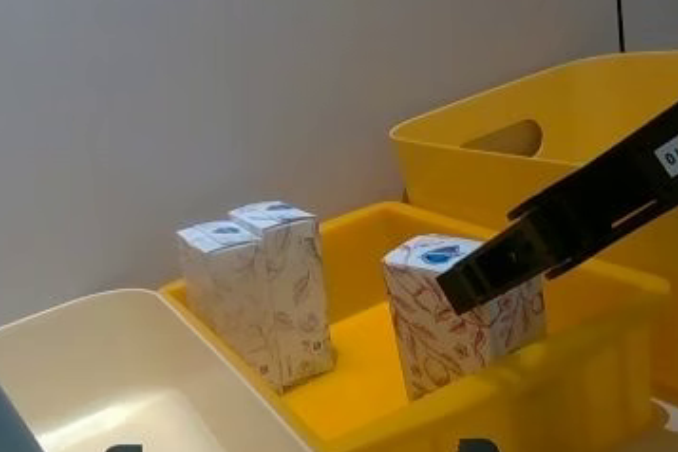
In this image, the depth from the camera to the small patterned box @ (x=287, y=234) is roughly 0.42 metres.
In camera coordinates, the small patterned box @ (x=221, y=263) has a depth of 0.41 metres.
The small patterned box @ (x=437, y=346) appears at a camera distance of 0.33 metres.
